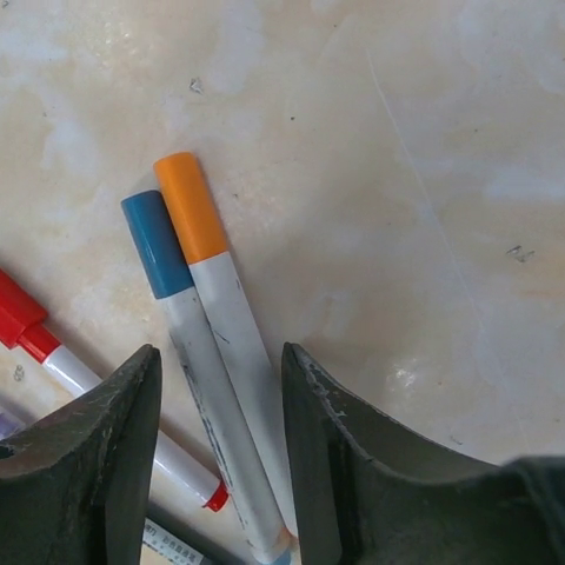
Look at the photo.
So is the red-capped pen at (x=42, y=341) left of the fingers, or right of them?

left

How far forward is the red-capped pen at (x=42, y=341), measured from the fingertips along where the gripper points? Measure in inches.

0.3

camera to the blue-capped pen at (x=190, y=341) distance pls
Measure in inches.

5.9

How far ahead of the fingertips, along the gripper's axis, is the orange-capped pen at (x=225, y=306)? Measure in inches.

0.4

